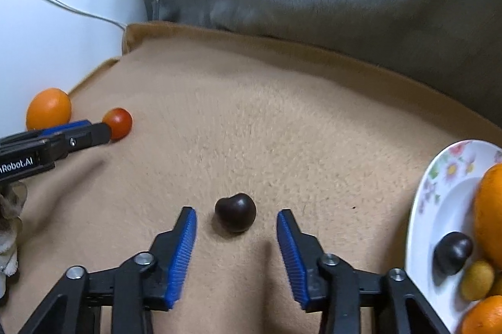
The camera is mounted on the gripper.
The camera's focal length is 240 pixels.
- Relative to the dark cherry-like fruit at column 235, row 212, does the tomato at column 118, row 123 belong to the background or the foreground of the shot?
- the background
- Poking the dark cherry-like fruit at column 235, row 212 so it drifts toward the tomato at column 118, row 123: left or right side, as the camera sees it?
- right
- Viewed in portrait after a clockwise quarter-turn, does the floral plate at column 435, row 189 lie toward the bottom or top?
- bottom
- Viewing this photo on a small screen that starts at the top and scrolls down, which of the tomato at column 118, row 123 or the dark cherry-like fruit at column 235, row 212 comes into view last?
- the dark cherry-like fruit
- Which border of the image, left or right, is farther from the tomato at column 118, row 123?
- right
- If a second camera were placed far out along the first camera's view direction, facing back at it, which object would it see as more distant, the tomato at column 118, row 123 or the dark cherry-like fruit at column 235, row 212?
- the dark cherry-like fruit
